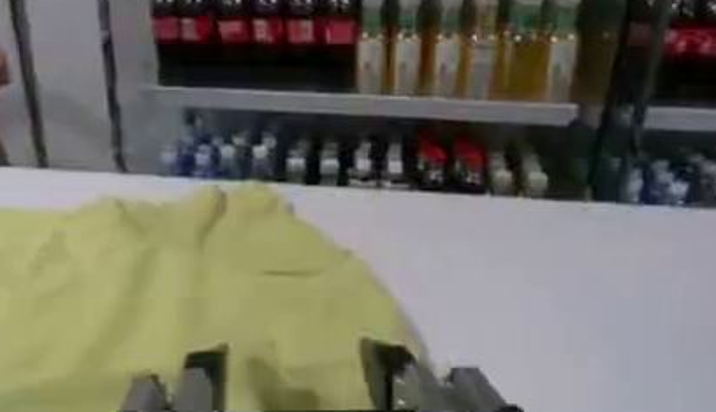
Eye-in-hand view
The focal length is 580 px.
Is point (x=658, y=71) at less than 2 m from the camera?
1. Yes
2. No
1. Yes
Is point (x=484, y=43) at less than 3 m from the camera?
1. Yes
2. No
1. Yes
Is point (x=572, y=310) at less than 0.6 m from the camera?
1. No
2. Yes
2. Yes
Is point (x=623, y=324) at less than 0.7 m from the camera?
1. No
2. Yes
2. Yes
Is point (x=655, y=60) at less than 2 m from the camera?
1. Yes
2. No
1. Yes
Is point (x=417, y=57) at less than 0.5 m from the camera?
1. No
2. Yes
1. No
